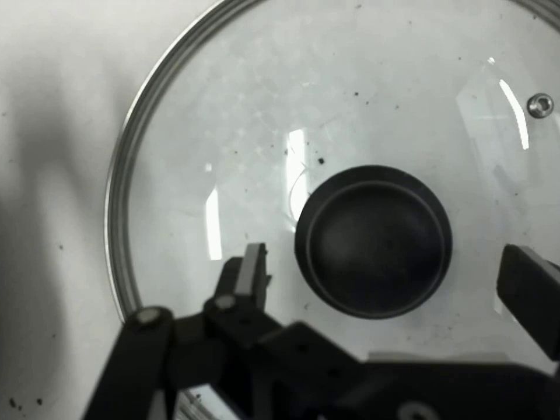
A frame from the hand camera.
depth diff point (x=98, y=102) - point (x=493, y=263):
0.039 m.
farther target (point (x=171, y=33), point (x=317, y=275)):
Point (x=171, y=33).
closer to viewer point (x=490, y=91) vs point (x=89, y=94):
Point (x=490, y=91).
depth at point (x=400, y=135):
0.186 m.
